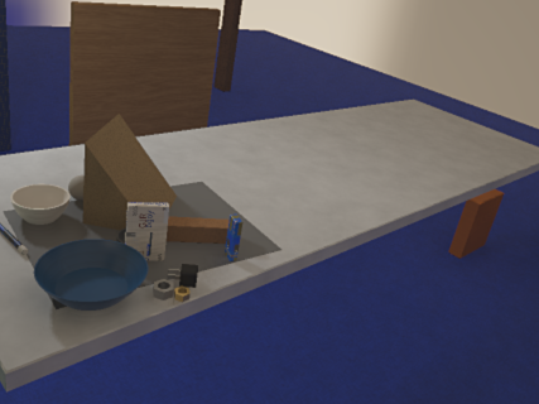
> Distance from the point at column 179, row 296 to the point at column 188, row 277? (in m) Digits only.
0.031
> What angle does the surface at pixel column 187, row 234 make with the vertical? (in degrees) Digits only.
0
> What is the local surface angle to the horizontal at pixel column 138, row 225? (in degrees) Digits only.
90
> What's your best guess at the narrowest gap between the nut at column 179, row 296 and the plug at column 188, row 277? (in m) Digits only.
0.008
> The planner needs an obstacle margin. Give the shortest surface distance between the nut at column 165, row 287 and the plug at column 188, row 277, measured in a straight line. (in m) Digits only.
0.006
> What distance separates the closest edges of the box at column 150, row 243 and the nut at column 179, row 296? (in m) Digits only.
0.075
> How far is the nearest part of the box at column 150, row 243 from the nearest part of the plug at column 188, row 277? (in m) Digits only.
0.043
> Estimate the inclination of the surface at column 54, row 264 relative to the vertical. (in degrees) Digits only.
37
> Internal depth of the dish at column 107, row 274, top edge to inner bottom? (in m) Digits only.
0.031
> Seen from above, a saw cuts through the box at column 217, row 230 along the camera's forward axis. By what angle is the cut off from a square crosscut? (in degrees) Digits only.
10
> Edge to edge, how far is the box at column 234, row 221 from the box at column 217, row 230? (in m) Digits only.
0.023
